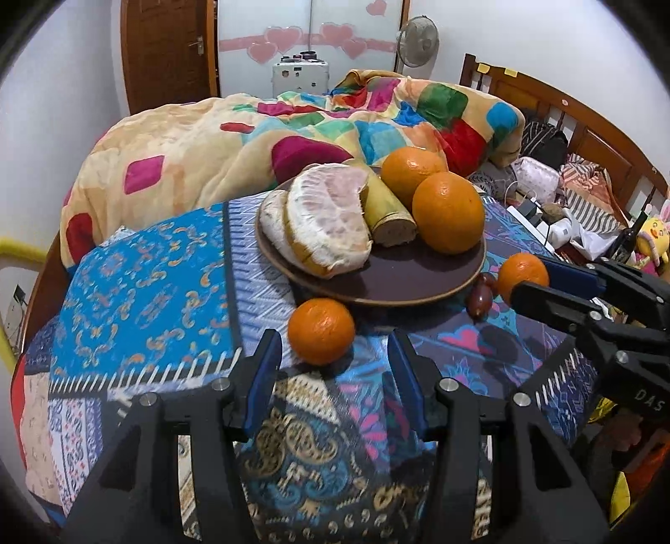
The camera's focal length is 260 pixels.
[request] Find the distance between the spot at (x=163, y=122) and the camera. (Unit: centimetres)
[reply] Roughly 48.1 centimetres from the viewpoint.
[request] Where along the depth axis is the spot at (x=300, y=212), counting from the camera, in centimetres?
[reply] Around 14.5 centimetres.
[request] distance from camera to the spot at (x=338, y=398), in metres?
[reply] Roughly 0.127 metres.
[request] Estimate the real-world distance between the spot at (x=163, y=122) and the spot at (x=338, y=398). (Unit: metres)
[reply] Close to 0.736 metres.
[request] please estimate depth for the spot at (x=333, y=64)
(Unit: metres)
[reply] It's about 1.525 metres away.
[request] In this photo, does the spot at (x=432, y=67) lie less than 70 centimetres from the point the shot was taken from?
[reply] No.
